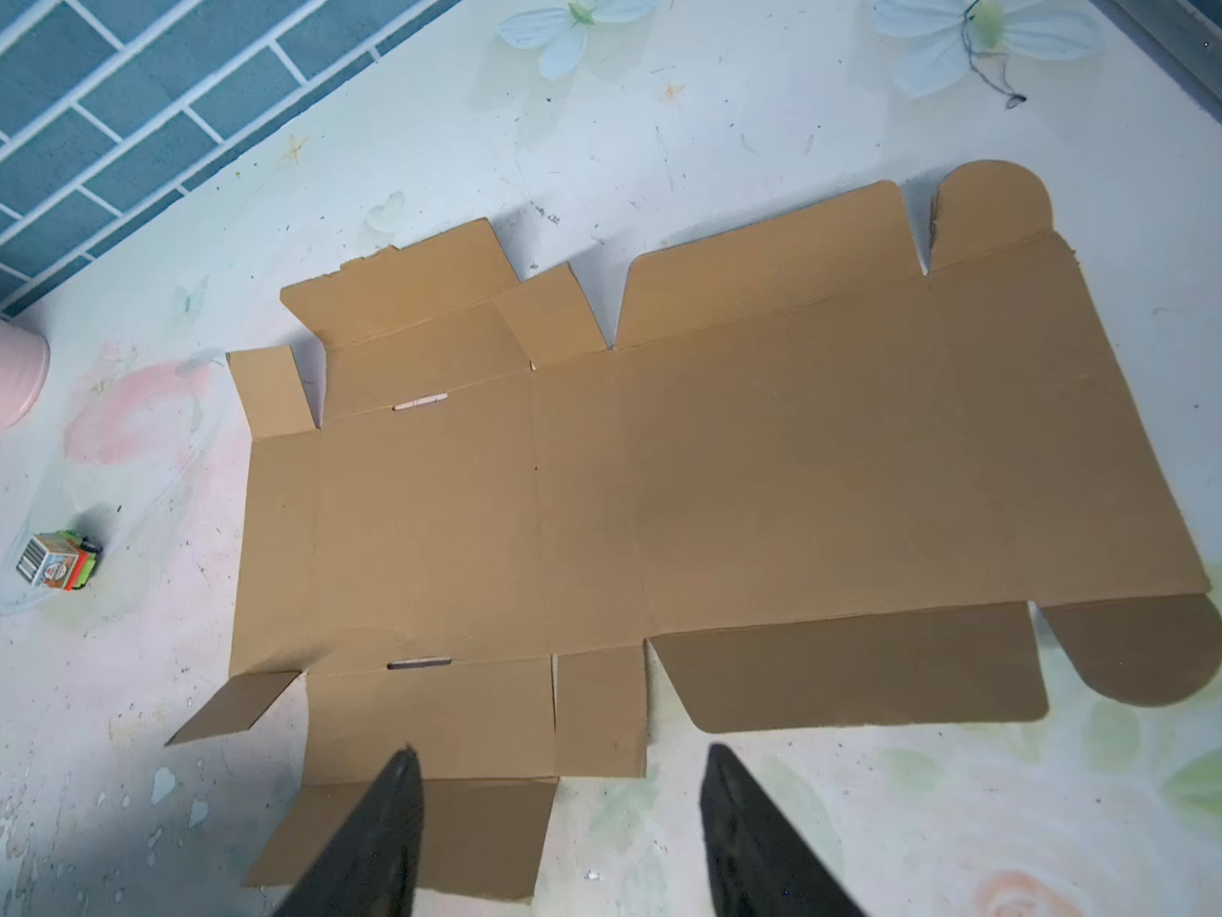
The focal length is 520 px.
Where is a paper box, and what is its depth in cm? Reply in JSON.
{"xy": [844, 460], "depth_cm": 24.0}
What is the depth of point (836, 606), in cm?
22.7
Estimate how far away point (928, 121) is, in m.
0.266
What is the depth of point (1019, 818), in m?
0.191
